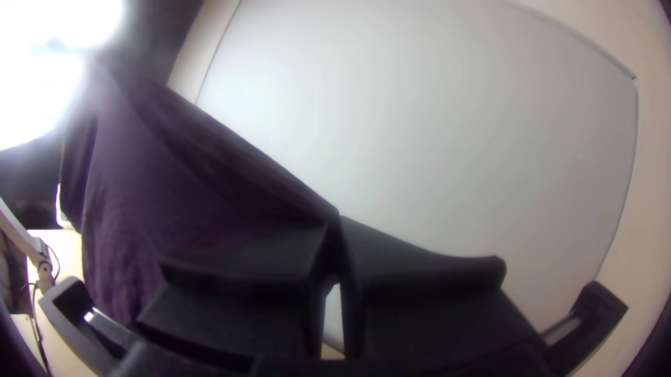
sensor-to-point at x=485, y=164 distance ... 54.5 centimeters.
camera-to-point at x=201, y=101 distance ... 106.9 centimeters.
greater camera distance (the point at x=400, y=220, the point at x=271, y=42) ... The point at x=271, y=42.
the point at x=407, y=79 vs the point at x=219, y=10 nearer ... The point at x=407, y=79.
the point at x=197, y=91 camera range ... 110.2 centimeters.
